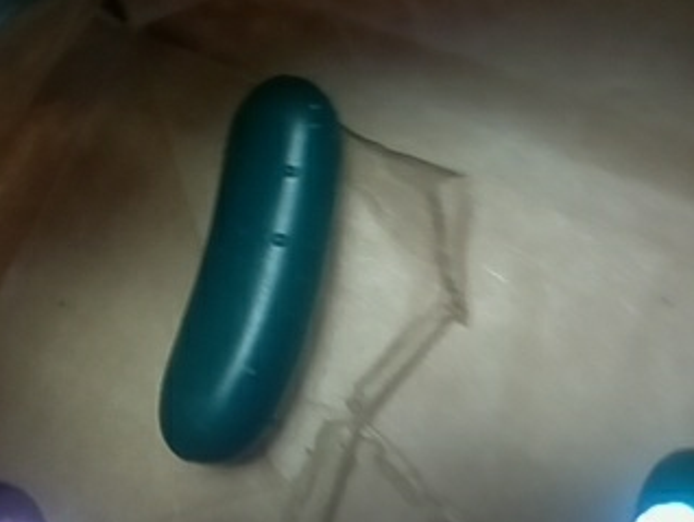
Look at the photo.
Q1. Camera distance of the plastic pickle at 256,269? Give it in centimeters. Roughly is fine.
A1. 13

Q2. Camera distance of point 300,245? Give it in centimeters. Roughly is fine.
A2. 13

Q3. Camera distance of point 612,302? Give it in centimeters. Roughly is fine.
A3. 14

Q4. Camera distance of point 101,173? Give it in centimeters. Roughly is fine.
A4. 15

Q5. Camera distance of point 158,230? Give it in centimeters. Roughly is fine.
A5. 15

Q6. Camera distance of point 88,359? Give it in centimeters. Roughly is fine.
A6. 15

